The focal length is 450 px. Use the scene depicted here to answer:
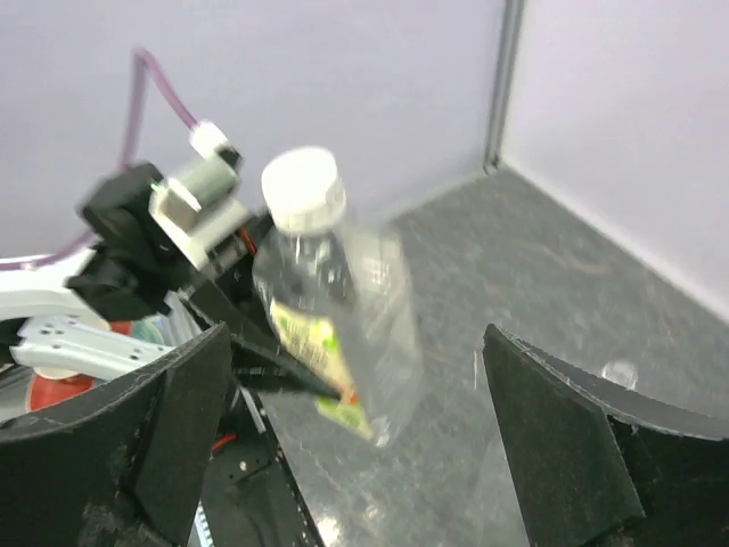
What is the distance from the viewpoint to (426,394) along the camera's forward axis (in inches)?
26.50

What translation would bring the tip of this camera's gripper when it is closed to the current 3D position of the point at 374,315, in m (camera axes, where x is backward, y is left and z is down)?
(-0.107, -0.009, 0.003)

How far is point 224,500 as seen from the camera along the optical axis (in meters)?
0.59

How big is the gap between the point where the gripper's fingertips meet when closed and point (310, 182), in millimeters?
100

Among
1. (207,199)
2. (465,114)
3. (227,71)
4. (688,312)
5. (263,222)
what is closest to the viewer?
(207,199)

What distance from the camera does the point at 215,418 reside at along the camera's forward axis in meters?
0.13

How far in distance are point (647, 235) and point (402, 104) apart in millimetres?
513

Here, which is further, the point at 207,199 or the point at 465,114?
the point at 465,114

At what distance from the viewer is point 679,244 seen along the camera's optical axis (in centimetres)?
75.5

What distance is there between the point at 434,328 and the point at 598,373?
257 millimetres

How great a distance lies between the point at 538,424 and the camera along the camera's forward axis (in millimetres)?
104

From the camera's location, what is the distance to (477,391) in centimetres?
67.0

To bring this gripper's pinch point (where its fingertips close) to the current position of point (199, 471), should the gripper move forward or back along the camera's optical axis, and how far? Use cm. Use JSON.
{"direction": "back", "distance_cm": 2.8}

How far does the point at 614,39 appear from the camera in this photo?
0.71 metres

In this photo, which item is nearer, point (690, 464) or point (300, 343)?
point (690, 464)

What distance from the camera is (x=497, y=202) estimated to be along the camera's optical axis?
94.5cm

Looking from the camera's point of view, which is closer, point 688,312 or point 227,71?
point 227,71

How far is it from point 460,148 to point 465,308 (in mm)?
427

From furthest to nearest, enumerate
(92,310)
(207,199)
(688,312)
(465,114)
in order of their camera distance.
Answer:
(465,114) → (688,312) → (92,310) → (207,199)

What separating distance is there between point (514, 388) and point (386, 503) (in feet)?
1.75

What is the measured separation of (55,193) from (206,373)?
681 mm

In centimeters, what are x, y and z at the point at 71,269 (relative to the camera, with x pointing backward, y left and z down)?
(-41.6, 27.5, -0.5)

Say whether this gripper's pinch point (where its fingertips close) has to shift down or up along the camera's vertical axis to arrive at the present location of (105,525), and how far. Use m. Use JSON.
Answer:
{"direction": "down", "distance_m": 0.023}

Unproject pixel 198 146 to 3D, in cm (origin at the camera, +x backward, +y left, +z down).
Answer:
(-29.7, 11.0, -8.6)

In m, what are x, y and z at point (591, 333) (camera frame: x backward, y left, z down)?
(-0.718, -0.372, 0.095)

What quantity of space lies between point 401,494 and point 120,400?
57.4 centimetres

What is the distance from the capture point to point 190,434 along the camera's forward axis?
114mm
